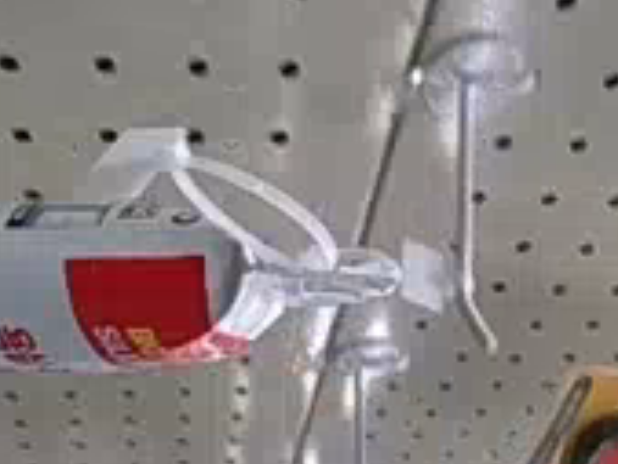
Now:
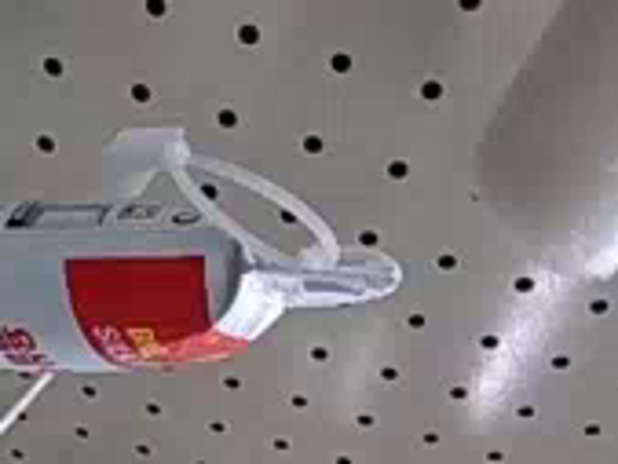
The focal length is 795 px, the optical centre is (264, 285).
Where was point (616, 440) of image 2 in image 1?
[237, 73]
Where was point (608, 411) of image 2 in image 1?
[206, 34]
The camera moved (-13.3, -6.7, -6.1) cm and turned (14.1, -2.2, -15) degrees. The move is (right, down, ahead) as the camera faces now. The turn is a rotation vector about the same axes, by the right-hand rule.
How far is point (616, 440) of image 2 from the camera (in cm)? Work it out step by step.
In image 1: (237, 73)
Lens distortion: small
Corrected for the turn = (237, 73) rotated by (-14.1, 2.2, 15) degrees = (297, 275)
Parallax in x = 297 - 616 = -319 px
Pixels from centre = 297 - 264 = 33 px
Depth = (focal length * move right - pixels from centre * move ahead) / parallax = (795 * (-13.3) - 33 * (-6.1)) / (-319) = (-10573.5 - (-201.3)) / (-319) = -10372.2 / (-319) = 32.5 cm
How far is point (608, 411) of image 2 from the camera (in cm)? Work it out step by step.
In image 1: (206, 34)
Lens distortion: small
Corrected for the turn = (206, 34) rotated by (-14.1, 2.2, 15) degrees = (277, 233)
Parallax in x = 277 - 608 = -331 px
Pixels from centre = 277 - 264 = 13 px
Depth = (focal length * move right - pixels from centre * move ahead) / parallax = (795 * (-13.3) - 13 * (-6.1)) / (-331) = (-10573.5 - (-79.3)) / (-331) = -10494.2 / (-331) = 31.7 cm
